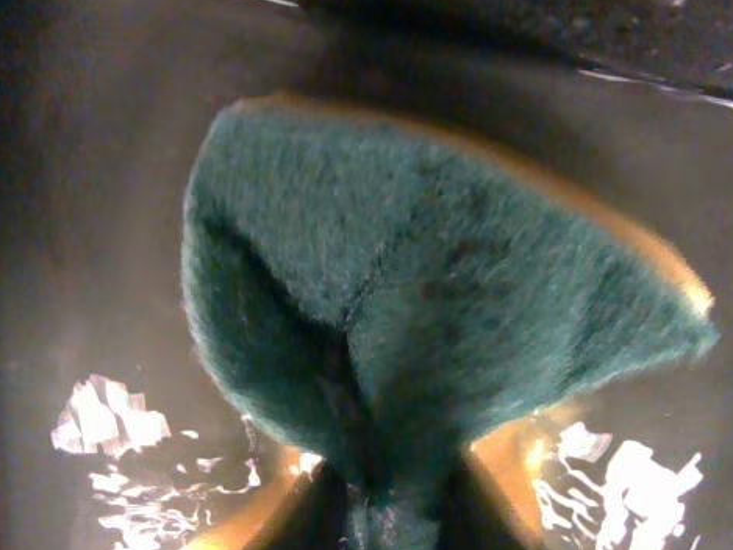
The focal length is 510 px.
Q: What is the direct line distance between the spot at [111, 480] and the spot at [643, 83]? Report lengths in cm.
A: 13.4 centimetres
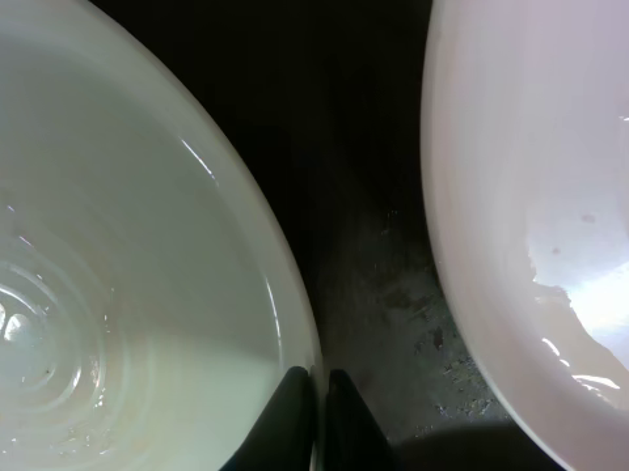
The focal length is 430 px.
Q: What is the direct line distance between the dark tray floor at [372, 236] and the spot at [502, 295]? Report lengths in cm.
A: 3.1 centimetres
